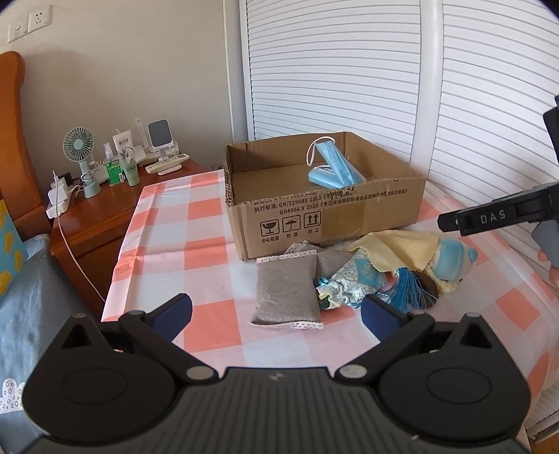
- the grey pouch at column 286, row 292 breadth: 5.4 cm
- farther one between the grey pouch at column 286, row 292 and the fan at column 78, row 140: The fan
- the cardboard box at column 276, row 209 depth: 25.7 cm
